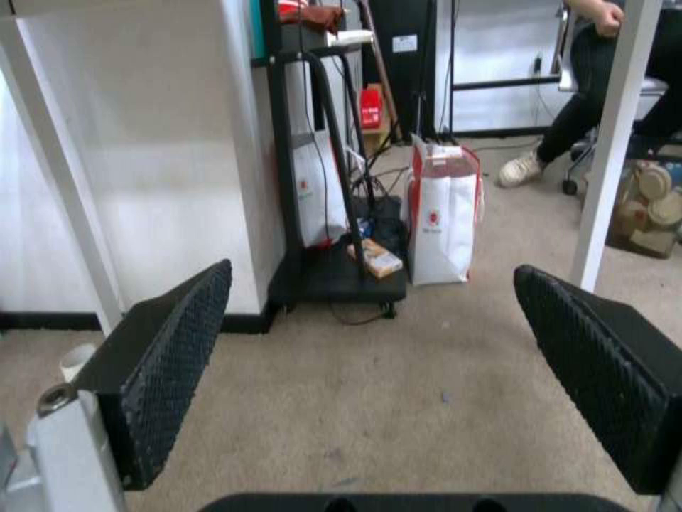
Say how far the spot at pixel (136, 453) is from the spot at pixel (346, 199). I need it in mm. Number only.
923
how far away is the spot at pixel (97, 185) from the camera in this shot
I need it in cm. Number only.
92.5
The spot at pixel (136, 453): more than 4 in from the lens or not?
Nope
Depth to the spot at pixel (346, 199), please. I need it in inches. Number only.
38.4
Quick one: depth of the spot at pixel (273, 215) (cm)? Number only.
109.2
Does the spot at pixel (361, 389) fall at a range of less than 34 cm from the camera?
Nope
